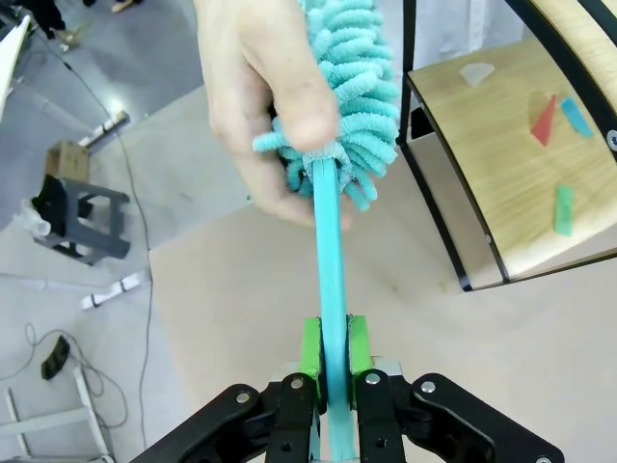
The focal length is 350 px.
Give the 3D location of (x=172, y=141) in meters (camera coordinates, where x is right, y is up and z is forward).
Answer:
(-0.713, 0.491, 1.640)

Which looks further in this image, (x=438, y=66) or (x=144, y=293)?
(x=144, y=293)

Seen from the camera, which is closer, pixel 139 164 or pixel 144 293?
pixel 144 293

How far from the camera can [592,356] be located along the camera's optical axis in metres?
0.335

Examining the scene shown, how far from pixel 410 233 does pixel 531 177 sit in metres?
0.188

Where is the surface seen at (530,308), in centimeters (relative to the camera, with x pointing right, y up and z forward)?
(27.0, -8.7, 37.0)

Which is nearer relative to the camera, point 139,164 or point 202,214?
point 202,214

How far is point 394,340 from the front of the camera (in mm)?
400

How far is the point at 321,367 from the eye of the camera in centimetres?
12.2

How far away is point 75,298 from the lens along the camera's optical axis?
5.185 ft

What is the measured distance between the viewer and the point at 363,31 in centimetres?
13.7

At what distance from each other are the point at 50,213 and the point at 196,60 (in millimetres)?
1133

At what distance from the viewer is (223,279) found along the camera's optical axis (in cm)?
46.1

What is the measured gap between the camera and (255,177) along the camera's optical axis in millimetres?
162

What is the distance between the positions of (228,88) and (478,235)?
0.361m

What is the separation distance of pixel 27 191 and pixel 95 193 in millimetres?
1088

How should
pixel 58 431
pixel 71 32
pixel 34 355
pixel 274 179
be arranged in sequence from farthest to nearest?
pixel 71 32 > pixel 34 355 > pixel 58 431 > pixel 274 179

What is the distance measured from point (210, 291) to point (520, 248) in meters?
0.378

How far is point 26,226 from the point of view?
1108mm

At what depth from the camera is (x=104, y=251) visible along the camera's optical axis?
1445 mm

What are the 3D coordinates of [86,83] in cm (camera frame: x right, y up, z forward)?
(-160.9, 109.9, 195.3)

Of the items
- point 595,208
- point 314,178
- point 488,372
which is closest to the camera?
point 314,178

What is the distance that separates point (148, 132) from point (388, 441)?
1.951 m
